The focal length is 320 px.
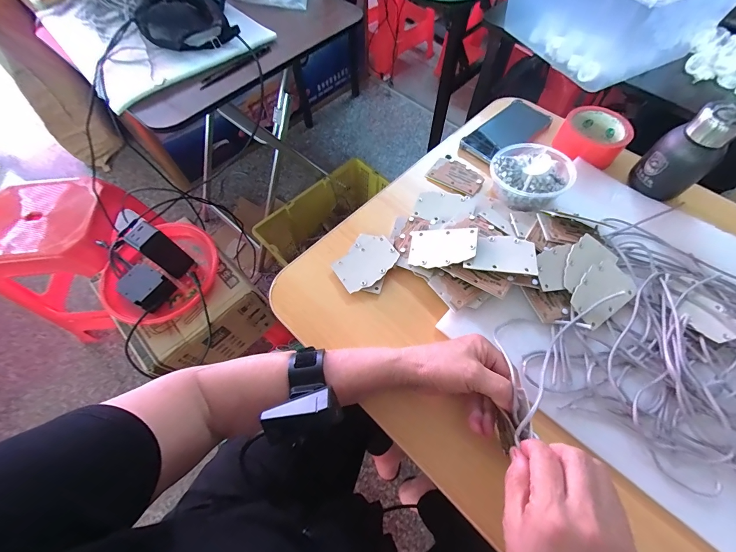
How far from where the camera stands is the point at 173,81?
25.25 inches

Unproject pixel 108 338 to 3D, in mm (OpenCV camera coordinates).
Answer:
(-937, 226, 1157)

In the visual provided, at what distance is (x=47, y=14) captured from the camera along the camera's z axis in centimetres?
80.3

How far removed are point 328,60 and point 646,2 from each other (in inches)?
55.14

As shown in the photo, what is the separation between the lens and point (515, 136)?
1.820 ft

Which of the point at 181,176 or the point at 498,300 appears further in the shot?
the point at 181,176

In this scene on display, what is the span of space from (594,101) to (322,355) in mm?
1385

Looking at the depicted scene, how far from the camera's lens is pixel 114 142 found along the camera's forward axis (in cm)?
144.3

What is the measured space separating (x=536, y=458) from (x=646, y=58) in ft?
2.324

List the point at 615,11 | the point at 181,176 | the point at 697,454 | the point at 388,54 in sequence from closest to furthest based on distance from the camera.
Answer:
the point at 697,454 → the point at 615,11 → the point at 181,176 → the point at 388,54

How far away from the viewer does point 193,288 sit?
2.286ft

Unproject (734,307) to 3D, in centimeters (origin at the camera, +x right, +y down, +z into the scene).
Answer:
(43.5, 3.7, 38.0)

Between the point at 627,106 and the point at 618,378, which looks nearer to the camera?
the point at 618,378

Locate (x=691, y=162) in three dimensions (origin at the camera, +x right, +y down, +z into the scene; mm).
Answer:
(435, -152, 430)

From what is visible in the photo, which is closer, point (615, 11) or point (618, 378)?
point (618, 378)

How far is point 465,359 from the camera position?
0.303 m

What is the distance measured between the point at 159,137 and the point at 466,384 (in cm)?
135.6

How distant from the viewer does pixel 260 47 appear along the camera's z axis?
27.51 inches

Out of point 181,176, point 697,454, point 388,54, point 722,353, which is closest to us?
point 697,454

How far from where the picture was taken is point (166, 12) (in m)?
0.684

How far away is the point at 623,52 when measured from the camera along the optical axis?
0.535m

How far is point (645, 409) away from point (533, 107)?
0.502m

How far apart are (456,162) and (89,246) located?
34.48 inches
